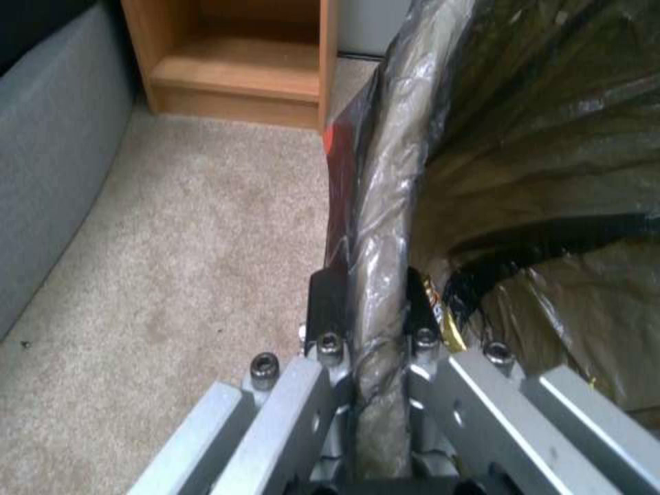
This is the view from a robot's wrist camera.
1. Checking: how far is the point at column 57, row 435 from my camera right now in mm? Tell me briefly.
The point at column 57, row 435 is at a depth of 378mm.
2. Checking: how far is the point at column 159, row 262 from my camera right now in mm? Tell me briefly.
The point at column 159, row 262 is at a depth of 520mm.
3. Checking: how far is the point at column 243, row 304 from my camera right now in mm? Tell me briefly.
The point at column 243, row 304 is at a depth of 490mm.
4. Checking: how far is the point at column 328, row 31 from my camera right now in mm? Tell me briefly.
The point at column 328, row 31 is at a depth of 639mm.
